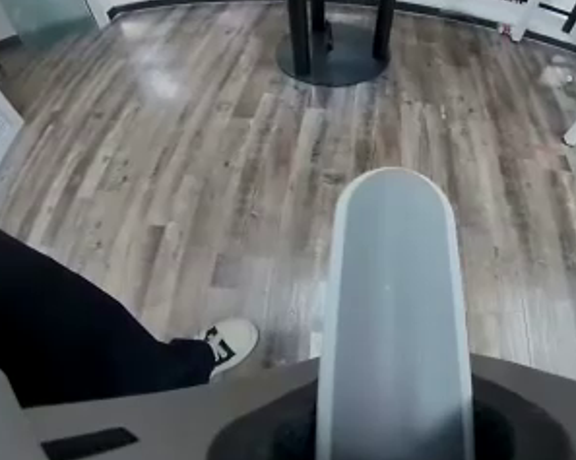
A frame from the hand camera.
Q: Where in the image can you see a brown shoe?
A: not found
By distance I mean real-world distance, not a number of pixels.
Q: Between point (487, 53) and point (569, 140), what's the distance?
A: about 70.9 cm
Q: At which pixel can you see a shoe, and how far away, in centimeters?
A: (233, 344), 81.5 cm
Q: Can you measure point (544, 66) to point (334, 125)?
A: about 136.7 cm
